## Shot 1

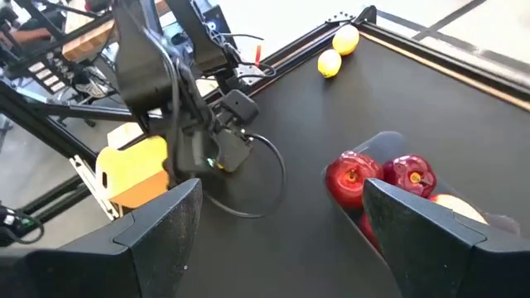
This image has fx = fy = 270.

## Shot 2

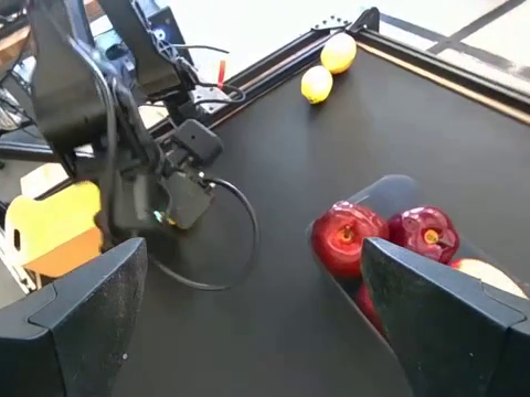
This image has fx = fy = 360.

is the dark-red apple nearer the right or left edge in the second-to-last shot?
Right

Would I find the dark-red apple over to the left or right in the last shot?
Right

